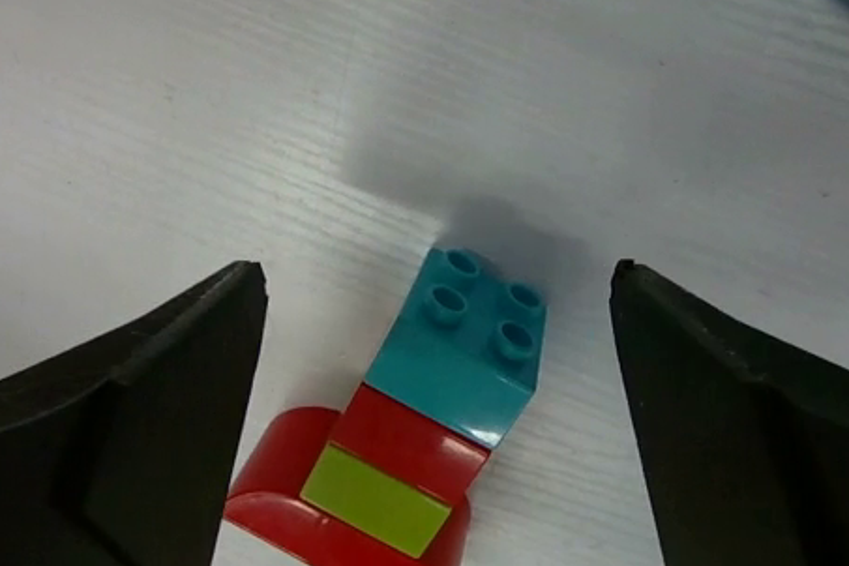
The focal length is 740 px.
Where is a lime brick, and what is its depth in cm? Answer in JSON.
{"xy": [372, 501], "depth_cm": 16.7}
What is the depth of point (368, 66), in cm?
16.1
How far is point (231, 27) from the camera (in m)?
0.164
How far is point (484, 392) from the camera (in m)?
0.151
